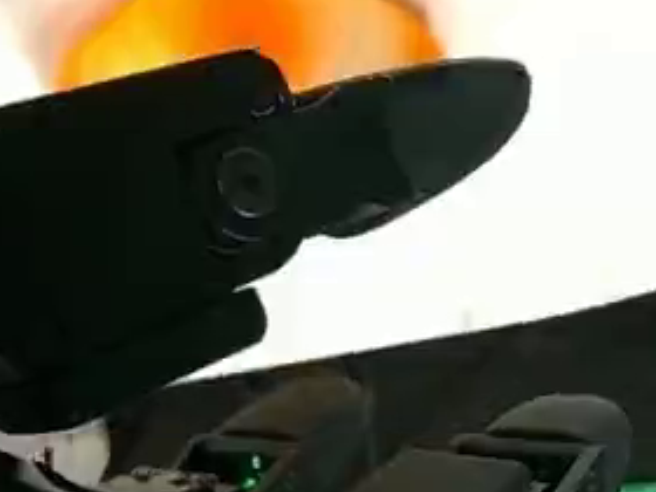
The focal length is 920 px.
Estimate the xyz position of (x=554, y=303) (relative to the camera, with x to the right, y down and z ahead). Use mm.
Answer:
(140, 35, 560)

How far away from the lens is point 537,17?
0.880 ft

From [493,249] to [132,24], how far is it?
253mm

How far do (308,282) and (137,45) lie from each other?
25.2 centimetres

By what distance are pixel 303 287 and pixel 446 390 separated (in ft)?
1.374

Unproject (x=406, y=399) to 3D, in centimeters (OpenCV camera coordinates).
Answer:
(7.6, 14.8, 87.3)

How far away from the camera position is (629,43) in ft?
0.937

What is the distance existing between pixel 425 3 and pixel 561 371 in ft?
2.144

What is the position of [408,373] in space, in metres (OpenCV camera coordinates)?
(0.078, 0.123, 0.875)

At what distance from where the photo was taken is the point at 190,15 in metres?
0.239

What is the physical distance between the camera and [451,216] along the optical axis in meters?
0.410

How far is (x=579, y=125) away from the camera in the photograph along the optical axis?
33.5cm

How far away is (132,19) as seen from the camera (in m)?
0.245

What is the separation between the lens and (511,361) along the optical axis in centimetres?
86.4

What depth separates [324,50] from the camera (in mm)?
245

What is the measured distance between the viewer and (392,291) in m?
0.513
